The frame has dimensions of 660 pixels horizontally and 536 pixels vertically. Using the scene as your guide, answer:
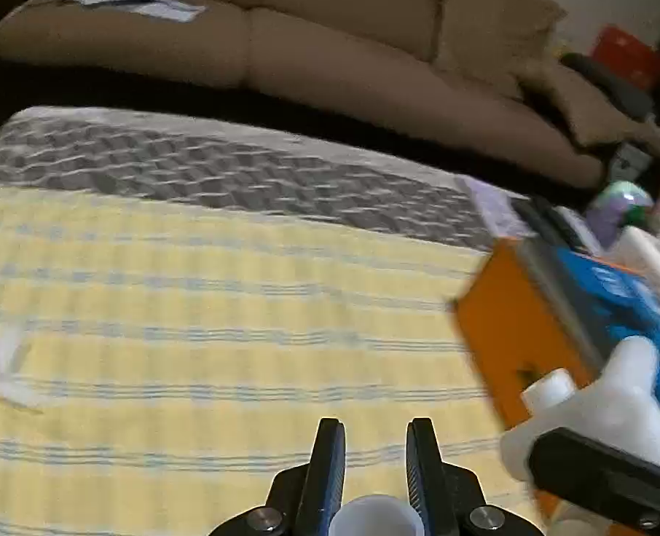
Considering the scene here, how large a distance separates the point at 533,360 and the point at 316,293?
173 millimetres

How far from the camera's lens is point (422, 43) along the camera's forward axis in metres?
1.464

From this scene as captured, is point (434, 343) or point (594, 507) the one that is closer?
point (594, 507)

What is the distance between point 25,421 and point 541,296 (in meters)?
0.343

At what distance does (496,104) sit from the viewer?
4.258 ft

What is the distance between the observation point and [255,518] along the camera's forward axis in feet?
0.246

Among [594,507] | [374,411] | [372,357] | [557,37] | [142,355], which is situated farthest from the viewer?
[557,37]

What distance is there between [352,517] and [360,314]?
10.96 inches

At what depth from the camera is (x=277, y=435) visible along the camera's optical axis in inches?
9.82

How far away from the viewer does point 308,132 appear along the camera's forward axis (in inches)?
41.19

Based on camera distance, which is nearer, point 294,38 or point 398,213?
point 398,213

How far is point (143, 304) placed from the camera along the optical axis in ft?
0.950

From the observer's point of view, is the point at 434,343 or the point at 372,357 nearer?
the point at 372,357

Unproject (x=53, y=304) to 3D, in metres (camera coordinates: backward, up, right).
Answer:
(-0.261, -0.019, -0.186)

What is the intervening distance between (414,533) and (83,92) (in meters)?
1.038

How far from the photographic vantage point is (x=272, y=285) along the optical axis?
1.129 ft

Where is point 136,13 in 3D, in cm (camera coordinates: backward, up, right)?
(-82.0, 57.3, -43.7)

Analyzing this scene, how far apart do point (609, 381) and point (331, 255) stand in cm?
30.7

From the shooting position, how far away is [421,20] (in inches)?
56.16

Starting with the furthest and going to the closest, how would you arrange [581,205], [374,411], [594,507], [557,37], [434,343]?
[557,37]
[581,205]
[434,343]
[374,411]
[594,507]

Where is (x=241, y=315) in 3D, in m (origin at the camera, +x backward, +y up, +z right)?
(-0.312, -0.033, -0.062)

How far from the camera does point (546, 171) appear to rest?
129.6 cm

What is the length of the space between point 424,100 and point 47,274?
1.019 metres
